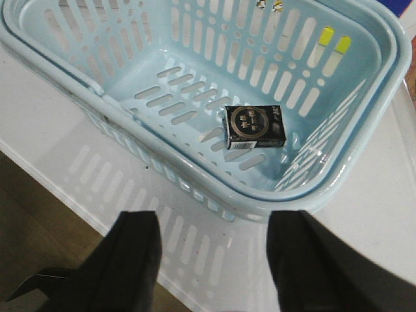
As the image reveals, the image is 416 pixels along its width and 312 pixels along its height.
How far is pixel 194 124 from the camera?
42.9cm

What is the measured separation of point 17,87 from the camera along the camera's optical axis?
17.76 inches

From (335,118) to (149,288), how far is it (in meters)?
0.258

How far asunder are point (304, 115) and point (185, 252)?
0.224 metres

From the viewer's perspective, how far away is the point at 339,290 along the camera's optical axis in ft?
0.248

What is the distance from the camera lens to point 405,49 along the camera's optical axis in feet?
0.866

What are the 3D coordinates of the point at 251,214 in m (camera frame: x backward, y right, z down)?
(-0.203, 0.029, 0.042)

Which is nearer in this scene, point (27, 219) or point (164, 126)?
point (164, 126)

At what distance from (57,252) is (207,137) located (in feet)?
2.900

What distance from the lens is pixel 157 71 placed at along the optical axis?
1.525 ft

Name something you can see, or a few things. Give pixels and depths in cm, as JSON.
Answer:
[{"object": "small black pack", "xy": [255, 126], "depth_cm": 40.0}]

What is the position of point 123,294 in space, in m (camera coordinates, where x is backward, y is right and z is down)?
(-0.074, -0.019, 0.033)

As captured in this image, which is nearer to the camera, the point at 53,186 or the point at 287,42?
the point at 287,42

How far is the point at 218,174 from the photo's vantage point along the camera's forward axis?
21.0cm

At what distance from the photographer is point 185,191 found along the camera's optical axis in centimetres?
38.8

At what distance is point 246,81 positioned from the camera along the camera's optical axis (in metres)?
0.435

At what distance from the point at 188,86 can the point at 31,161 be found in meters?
0.227

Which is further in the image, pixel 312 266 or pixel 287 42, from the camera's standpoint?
pixel 287 42
